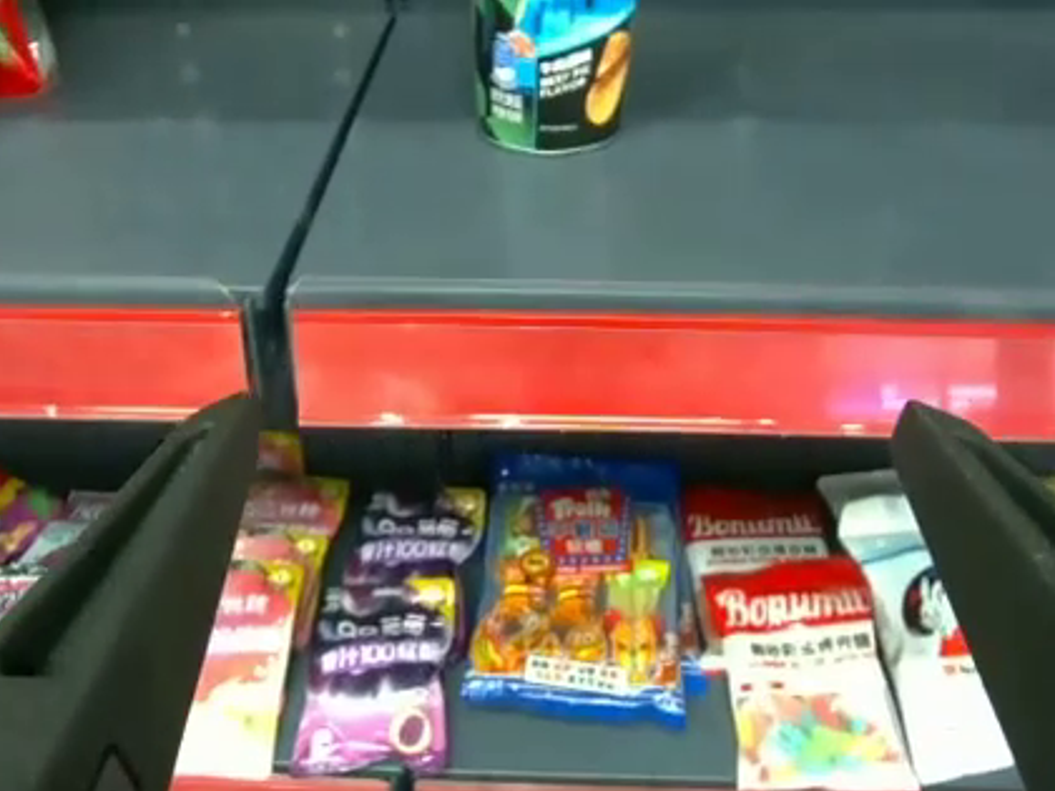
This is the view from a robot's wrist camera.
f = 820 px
Input: Measured side to side, is the candy bags near [573, 588] larger than 3 inches?
Options: Yes | No
Output: Yes
Input: Estimate the distance from the camera to the candy bags near [573, 588].
Options: 24.8 inches | 16.2 inches
Output: 24.8 inches
